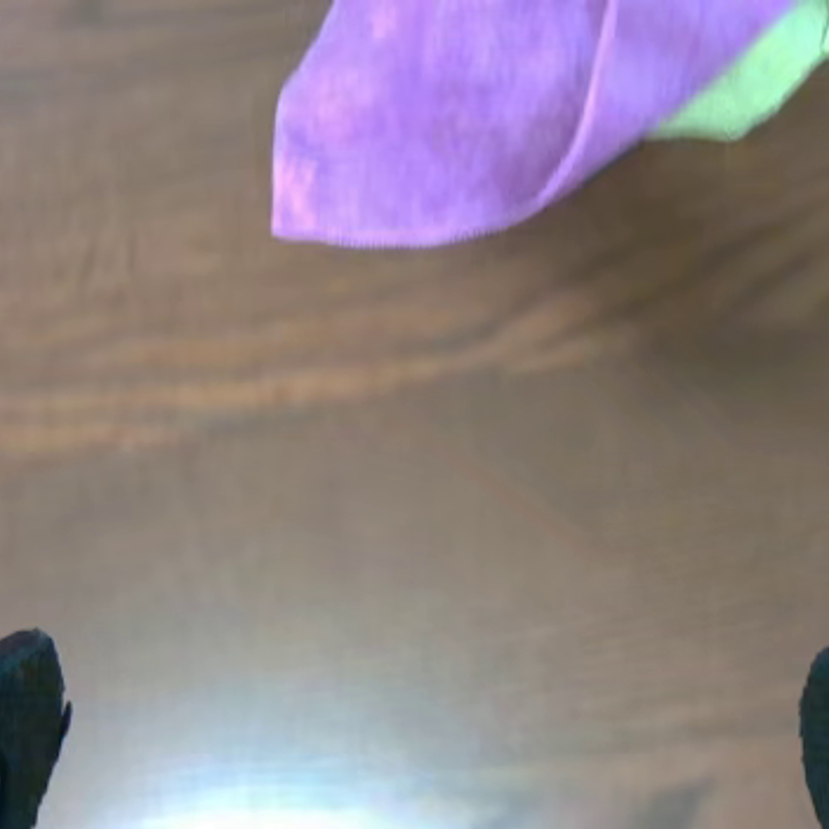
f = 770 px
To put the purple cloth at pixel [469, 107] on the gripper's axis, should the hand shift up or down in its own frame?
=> up
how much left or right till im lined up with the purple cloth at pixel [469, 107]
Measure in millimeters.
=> 16 millimeters to the right
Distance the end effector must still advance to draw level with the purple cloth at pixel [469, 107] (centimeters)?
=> approx. 26.6 centimeters
